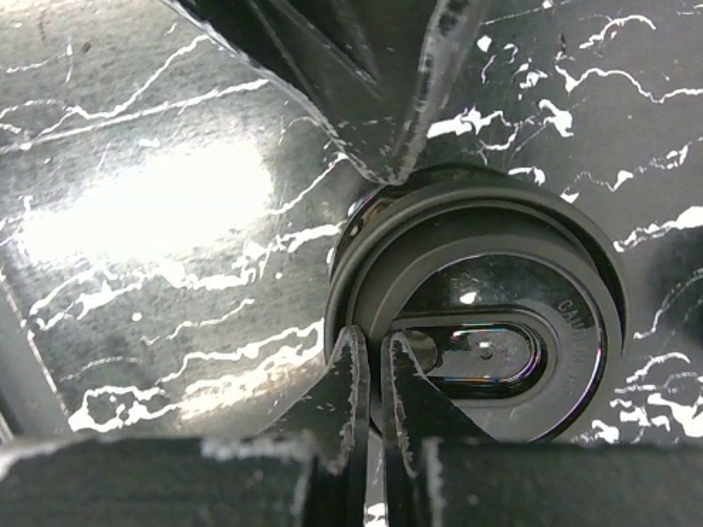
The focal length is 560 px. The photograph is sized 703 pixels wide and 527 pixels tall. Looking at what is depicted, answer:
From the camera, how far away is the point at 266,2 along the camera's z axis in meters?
0.103

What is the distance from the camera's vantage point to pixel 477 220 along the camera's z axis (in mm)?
139

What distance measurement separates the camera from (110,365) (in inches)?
11.47

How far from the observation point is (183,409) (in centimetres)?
30.1

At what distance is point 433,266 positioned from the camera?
13.4cm

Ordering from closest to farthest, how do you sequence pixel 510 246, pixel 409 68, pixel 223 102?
pixel 409 68 < pixel 510 246 < pixel 223 102

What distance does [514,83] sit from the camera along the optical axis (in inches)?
10.72

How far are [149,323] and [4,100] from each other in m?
0.120

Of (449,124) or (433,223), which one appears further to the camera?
(449,124)

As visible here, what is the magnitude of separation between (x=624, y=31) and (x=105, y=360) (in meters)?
0.311

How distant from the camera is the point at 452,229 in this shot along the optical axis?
0.137 meters

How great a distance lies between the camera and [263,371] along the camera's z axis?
29.9 cm

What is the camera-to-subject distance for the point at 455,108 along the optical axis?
27.3cm

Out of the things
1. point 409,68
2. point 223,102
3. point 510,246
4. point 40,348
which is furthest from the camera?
point 40,348

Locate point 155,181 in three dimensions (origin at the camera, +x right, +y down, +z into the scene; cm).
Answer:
(-9.3, -3.9, 27.1)

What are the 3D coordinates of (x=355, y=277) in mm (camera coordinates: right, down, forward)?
(1, 4, 150)

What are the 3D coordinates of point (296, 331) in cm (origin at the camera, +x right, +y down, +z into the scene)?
(-2.9, 3.6, 29.5)

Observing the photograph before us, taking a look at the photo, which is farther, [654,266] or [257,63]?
[654,266]

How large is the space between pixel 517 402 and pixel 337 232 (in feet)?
0.510

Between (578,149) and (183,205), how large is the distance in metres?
0.202

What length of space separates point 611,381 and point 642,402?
21.4 cm

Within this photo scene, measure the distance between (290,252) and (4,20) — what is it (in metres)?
0.160

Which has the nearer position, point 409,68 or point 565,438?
point 409,68
